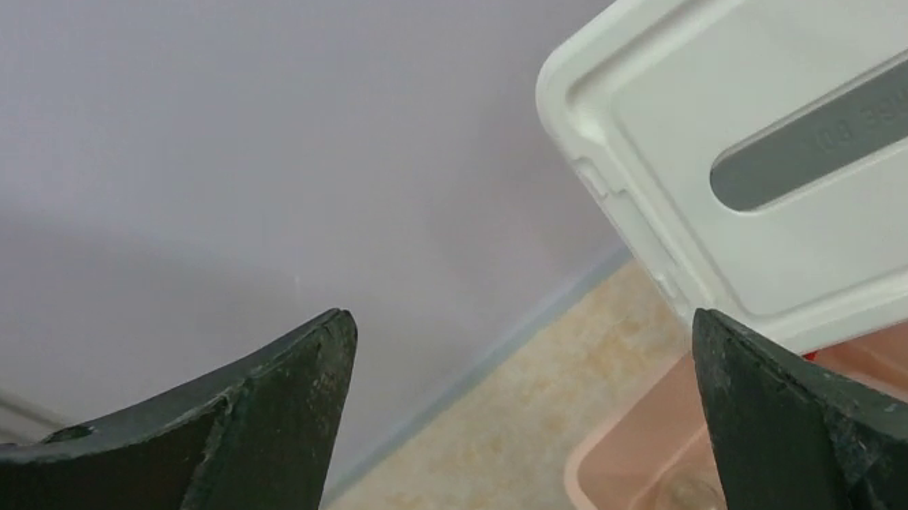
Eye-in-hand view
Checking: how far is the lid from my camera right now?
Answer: Depth: 272 mm.
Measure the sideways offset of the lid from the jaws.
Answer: My estimate is 136 mm to the right.
